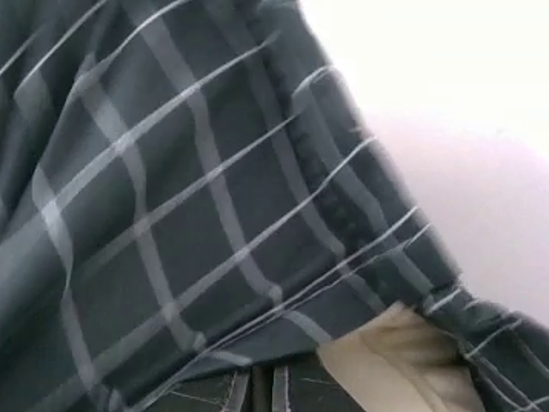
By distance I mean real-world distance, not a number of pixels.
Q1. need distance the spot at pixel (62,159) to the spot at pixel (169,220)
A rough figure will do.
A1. Approx. 4 centimeters.

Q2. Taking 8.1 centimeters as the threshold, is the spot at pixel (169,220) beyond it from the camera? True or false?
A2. True.

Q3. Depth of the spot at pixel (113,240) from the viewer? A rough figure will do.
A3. Approx. 17 centimeters.

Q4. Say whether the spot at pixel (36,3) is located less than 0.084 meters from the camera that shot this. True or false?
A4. False.

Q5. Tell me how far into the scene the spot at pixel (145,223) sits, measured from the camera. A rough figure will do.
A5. Approx. 17 centimeters.

